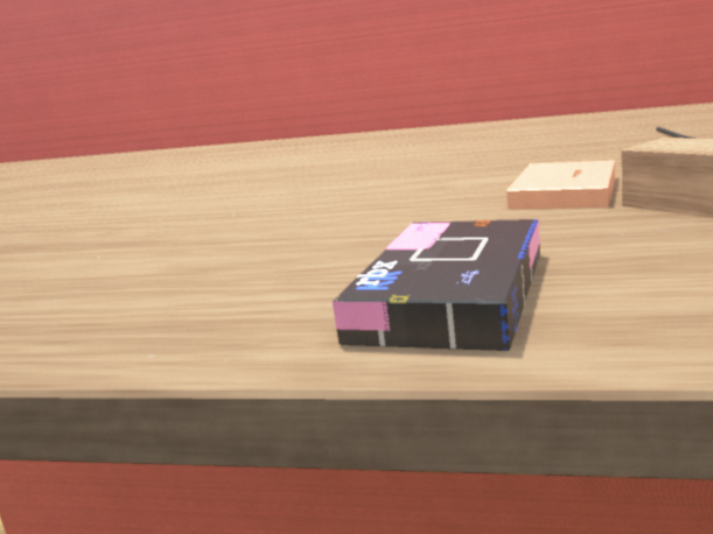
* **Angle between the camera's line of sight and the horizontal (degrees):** 18
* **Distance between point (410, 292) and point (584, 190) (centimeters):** 19.0
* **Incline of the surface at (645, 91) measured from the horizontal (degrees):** 90
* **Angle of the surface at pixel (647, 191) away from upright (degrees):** 0
